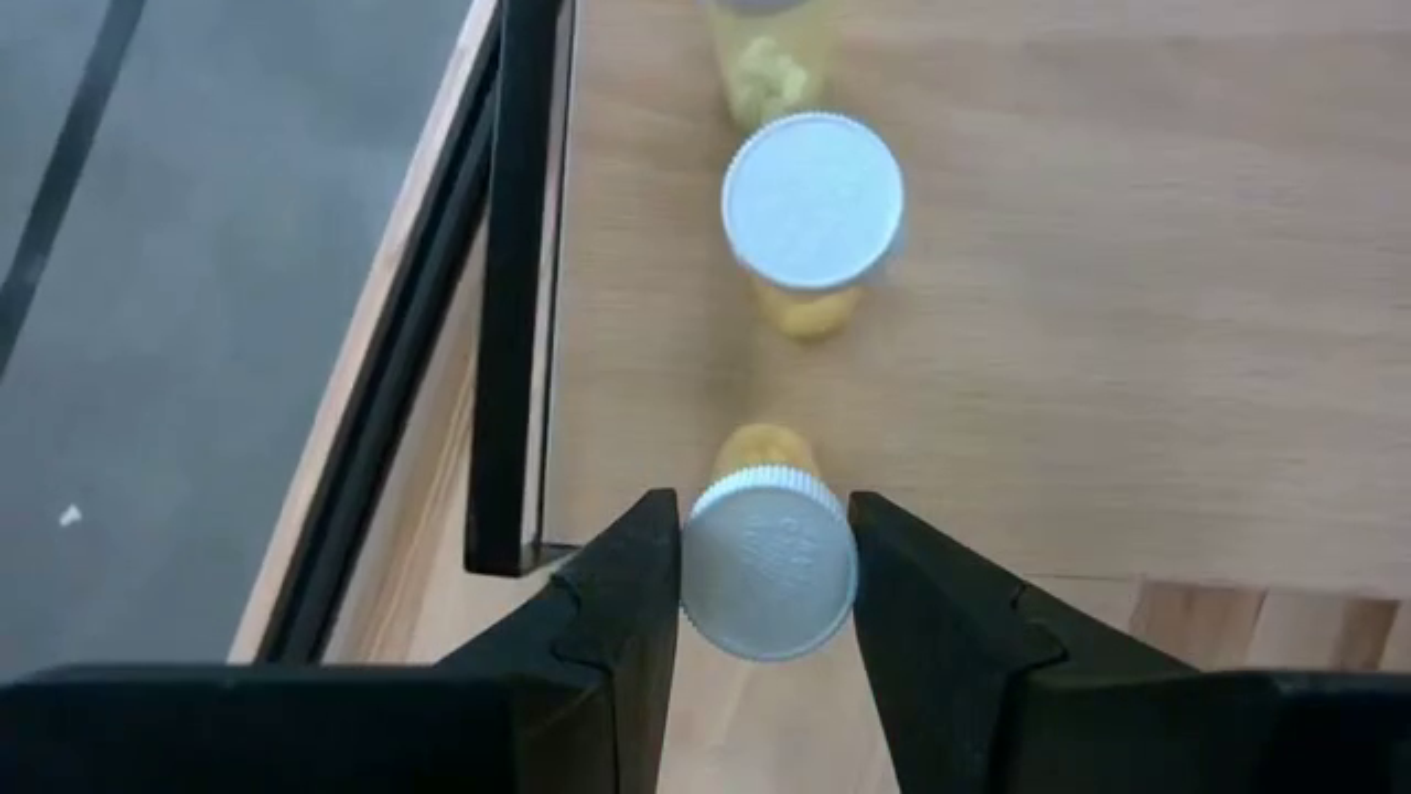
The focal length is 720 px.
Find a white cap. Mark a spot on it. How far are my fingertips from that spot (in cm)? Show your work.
Where the fingertips would meet: at (776, 527), depth ≈ 11.0 cm
White cap: at (766, 537), depth ≈ 9.5 cm
Ahead = object depth − fingertip depth = 9.5 − 11.0 = -1.5 cm
Right of the fingertips ≈ -0.3 cm
Down from the fingertips ≈ -0.1 cm
Straight-line distance = √(ahead² + right² + down²) = √((-1.5)² + (-0.3)² + (-0.1)²) = 1.5 cm
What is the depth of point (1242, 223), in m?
0.148
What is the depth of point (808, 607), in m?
0.095
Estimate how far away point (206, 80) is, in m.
1.281
